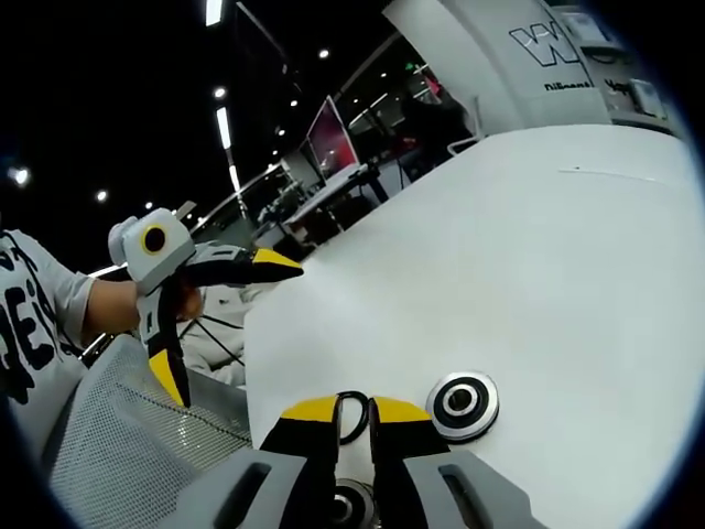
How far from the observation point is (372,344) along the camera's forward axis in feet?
0.686

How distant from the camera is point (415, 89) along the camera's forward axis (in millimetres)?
2606

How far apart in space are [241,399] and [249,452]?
0.837 ft

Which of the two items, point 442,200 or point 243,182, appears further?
point 243,182

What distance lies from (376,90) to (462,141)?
8.883 ft

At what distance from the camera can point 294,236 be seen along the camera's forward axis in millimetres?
3434

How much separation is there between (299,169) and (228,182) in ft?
5.040

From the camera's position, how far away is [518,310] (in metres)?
0.144

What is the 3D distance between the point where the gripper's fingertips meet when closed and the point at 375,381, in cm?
5.1

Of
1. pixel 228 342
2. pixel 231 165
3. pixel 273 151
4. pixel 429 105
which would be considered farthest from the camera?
pixel 273 151

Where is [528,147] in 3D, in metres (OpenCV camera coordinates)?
(0.466, -0.362, 0.416)

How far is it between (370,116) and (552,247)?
4312 mm

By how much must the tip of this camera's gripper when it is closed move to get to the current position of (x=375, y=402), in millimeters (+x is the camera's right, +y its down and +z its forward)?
(5, -6, -29)

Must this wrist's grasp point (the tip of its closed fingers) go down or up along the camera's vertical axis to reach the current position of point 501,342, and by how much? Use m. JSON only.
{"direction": "up", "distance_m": 0.020}

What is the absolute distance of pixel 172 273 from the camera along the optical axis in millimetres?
185

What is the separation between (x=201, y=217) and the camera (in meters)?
4.226

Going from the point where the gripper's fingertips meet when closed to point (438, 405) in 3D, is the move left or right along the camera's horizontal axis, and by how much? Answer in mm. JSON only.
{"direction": "right", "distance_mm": 42}

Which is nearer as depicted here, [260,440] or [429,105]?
[260,440]

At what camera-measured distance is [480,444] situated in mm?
90

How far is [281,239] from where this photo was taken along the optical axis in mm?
3451

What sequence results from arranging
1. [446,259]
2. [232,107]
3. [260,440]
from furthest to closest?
[232,107] > [446,259] > [260,440]

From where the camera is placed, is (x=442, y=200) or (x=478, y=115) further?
(x=478, y=115)

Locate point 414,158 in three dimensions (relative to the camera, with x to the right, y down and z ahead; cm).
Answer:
(51.0, -105.1, 173.5)

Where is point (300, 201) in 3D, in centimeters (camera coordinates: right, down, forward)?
(-90.7, -134.4, 364.4)

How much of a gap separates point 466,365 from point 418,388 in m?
0.037

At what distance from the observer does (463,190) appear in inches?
15.67

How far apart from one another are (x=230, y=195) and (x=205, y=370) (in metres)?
4.839
